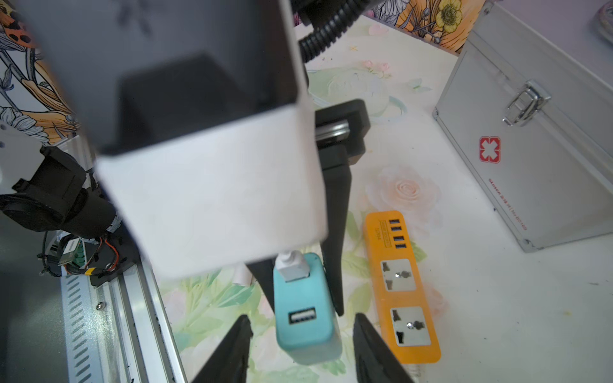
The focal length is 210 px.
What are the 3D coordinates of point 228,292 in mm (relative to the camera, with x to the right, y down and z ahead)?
(-99, 118, 294)

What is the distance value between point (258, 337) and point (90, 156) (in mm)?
502

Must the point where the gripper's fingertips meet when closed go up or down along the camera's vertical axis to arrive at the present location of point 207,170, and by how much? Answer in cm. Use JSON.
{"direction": "up", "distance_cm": 5.6}

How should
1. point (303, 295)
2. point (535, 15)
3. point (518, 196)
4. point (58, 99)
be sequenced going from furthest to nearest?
point (58, 99) > point (518, 196) > point (535, 15) > point (303, 295)

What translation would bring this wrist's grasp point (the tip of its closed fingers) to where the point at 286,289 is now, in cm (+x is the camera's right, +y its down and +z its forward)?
(-0.7, -1.2, 0.5)

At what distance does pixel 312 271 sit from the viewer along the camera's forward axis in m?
0.104

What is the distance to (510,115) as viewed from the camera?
0.259 m

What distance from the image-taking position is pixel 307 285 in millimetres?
100

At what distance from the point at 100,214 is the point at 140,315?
15.5 cm

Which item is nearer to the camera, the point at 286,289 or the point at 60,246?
the point at 286,289

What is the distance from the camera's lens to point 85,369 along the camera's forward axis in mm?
273

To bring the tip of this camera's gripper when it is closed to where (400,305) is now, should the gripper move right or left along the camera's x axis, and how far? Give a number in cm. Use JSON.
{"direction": "right", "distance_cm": 10.9}

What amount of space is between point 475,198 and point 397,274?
177 millimetres

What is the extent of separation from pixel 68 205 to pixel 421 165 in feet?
1.642

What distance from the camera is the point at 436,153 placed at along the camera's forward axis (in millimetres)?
356

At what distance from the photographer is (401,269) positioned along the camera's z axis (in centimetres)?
25.2

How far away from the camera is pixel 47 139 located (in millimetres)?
478

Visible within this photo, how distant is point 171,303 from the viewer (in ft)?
0.975

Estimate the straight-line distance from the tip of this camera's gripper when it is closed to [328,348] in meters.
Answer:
0.014

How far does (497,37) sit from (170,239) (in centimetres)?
39.3

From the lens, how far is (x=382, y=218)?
11.16 inches

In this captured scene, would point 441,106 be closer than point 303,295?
No

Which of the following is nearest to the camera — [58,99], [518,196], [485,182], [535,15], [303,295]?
[303,295]

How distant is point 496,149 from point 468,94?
0.088 meters

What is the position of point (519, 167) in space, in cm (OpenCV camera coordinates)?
(26.8, -3.8, 26.3)

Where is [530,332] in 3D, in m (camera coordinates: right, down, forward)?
(0.256, 0.137, 0.238)

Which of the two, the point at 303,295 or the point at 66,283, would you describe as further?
the point at 66,283
